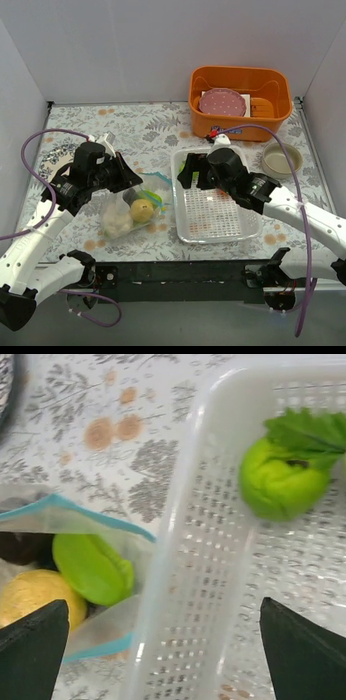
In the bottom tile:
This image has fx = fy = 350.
lateral correction for the dark toy plum at (x=15, y=543)	Left
forward distance from the jaw tips along the approach axis to the green toy pepper at (x=91, y=567)	0.12 meters
the yellow toy lemon at (x=31, y=600) L/R of the fingertips	Left
the yellow toy lemon at (x=31, y=600) forward offset from the gripper tips along the approach axis	0.08 meters
the dark toy plum at (x=15, y=543) offset from the gripper tips along pointing direction	0.14 meters
sideways offset of the green toy pepper at (x=91, y=567) from fingertips	Left: 0.07 meters
